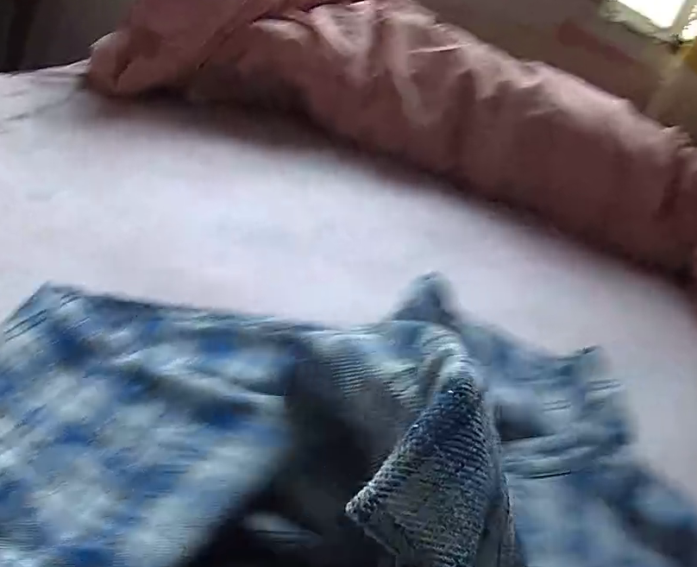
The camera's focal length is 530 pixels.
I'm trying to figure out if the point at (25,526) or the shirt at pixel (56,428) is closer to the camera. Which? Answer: point at (25,526)
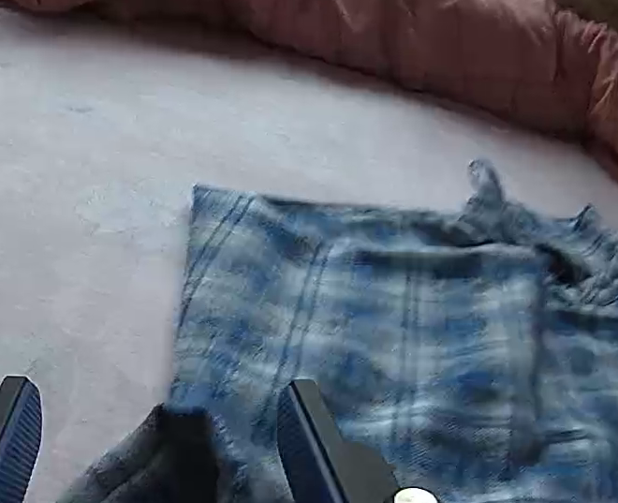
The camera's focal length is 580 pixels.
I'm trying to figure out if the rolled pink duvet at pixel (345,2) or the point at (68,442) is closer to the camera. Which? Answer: point at (68,442)
